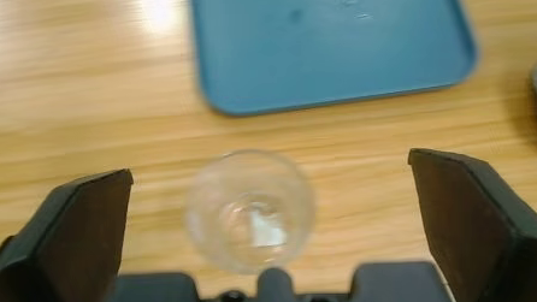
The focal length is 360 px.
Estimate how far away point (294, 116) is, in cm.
29.9
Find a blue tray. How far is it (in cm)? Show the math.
Location: (334, 19)
Edge pixels: (195, 38), (458, 1)
Span in the image = sqrt((458 - 195)**2 + (38 - 1)**2) = 266 px
True span ~ 23.7 cm
Depth = focal length * true span / span in the image = 360 * 23.7 / 266 = 32.1 cm
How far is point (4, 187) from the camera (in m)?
0.29
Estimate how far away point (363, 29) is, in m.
0.32
